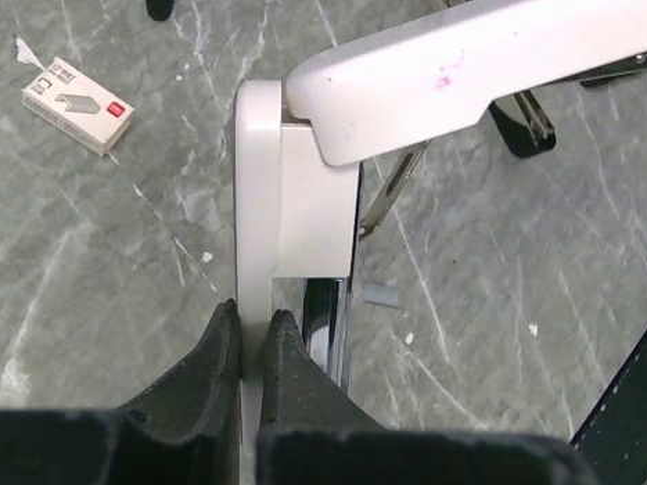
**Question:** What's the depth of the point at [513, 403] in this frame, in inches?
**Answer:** 14.9 in

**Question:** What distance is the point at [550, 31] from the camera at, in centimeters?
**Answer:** 10.9 cm

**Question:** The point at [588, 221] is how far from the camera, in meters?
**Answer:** 0.463 m

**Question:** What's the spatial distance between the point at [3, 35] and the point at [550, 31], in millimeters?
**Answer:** 319 mm

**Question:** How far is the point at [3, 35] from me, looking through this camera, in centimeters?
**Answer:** 31.0 cm

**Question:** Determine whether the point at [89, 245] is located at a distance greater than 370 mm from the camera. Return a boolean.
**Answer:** false

